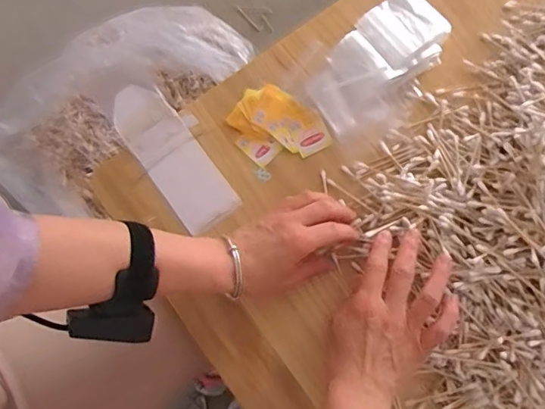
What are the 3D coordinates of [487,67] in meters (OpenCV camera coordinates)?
(0.228, -0.144, 0.521)

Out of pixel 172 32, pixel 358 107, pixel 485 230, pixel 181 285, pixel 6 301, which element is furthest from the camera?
pixel 172 32

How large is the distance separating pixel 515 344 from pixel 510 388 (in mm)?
43

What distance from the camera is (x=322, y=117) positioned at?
0.518m

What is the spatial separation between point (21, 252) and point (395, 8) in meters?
0.422

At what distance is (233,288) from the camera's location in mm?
429

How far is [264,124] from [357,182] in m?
0.114

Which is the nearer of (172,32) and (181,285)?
(181,285)

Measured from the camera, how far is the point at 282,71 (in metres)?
0.541

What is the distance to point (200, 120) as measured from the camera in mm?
527

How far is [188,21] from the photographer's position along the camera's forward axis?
0.971 meters

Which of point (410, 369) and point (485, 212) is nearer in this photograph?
point (410, 369)

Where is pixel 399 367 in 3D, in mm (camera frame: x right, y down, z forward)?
(105, 135, 408)

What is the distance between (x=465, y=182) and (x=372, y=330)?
17.7cm

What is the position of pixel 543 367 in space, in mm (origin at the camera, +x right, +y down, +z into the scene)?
(239, 144, 437)

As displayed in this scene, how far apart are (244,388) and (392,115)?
30.9 centimetres

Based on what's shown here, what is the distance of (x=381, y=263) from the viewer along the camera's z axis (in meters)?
0.433

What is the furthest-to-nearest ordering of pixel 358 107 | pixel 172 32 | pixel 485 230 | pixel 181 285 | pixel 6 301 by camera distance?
pixel 172 32 → pixel 358 107 → pixel 485 230 → pixel 181 285 → pixel 6 301

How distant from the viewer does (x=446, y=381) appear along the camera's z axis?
45.7 centimetres

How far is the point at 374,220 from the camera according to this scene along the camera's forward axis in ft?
1.600

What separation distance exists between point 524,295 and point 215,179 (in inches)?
12.54

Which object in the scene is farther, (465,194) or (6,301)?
(465,194)

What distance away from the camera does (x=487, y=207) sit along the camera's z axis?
1.500ft
